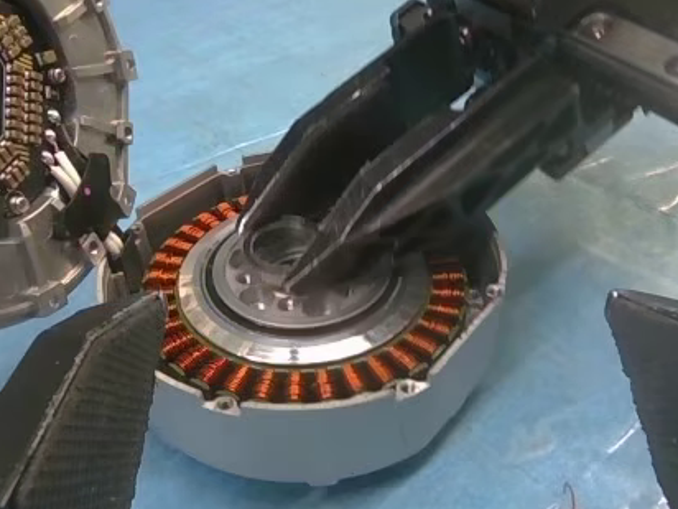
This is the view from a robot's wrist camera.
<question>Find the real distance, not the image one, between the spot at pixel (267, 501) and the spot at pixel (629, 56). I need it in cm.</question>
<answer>11.6 centimeters or so.</answer>
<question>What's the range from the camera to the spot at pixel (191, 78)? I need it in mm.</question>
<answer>Depth: 319 millimeters.</answer>
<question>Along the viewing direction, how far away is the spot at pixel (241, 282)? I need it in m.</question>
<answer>Approximately 0.152 meters.</answer>
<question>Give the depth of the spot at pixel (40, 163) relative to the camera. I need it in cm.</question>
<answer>I'd say 13.9 centimeters.</answer>
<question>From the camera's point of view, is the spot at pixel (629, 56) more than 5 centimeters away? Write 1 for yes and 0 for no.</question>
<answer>1</answer>
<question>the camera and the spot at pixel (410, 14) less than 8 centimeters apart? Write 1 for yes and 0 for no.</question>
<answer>0</answer>
